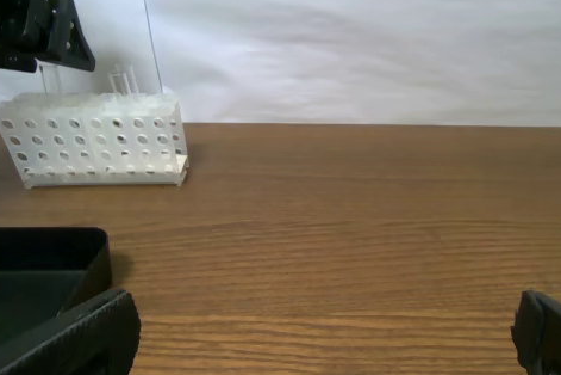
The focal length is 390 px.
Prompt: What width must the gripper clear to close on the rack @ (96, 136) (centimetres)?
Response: 10.1

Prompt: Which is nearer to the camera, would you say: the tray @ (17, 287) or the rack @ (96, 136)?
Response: tray

